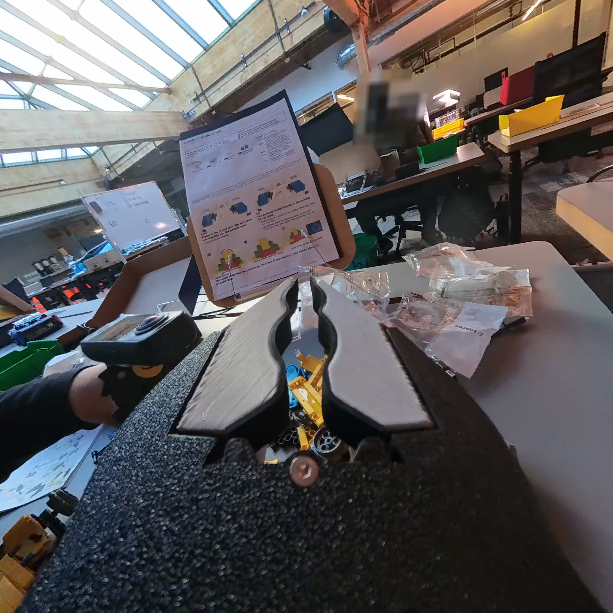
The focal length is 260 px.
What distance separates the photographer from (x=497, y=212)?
1844 millimetres

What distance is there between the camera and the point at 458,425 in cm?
6.4

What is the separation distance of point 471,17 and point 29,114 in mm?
7566

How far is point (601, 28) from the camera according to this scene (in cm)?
339.3

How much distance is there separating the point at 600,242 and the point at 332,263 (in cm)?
36.8

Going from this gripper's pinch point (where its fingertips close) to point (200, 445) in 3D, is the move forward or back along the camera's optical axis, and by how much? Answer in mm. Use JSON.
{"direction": "back", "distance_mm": 93}

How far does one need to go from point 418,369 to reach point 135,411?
0.081 metres

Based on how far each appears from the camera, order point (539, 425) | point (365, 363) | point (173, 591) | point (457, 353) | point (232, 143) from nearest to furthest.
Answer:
point (173, 591)
point (365, 363)
point (539, 425)
point (457, 353)
point (232, 143)

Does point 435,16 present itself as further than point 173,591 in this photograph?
Yes

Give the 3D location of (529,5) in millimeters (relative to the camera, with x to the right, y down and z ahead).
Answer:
(3400, -4594, 3926)

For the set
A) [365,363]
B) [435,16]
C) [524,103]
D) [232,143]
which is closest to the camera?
[365,363]

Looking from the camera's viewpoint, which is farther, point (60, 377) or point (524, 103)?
point (524, 103)

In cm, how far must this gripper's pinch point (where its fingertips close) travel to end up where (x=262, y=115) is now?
64.5

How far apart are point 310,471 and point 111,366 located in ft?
0.812

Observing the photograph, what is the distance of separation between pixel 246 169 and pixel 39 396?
526 millimetres

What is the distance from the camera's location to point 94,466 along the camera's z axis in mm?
364

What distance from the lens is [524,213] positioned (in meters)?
2.165

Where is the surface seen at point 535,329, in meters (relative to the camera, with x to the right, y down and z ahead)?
(0.269, 0.028, 0.302)

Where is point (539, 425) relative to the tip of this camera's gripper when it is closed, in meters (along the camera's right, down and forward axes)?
(0.197, 0.115, 0.064)

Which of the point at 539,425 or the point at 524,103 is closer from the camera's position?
the point at 539,425

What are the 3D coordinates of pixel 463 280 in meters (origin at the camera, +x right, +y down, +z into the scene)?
(0.220, -0.036, 0.361)

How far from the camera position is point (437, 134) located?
322.7 cm

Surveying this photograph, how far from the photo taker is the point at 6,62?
435.7 cm

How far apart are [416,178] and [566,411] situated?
1.439m

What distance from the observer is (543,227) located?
1.853 meters

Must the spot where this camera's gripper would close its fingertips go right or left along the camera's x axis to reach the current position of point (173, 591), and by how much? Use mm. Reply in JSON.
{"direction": "left", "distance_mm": 19}

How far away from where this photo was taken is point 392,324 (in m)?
0.348
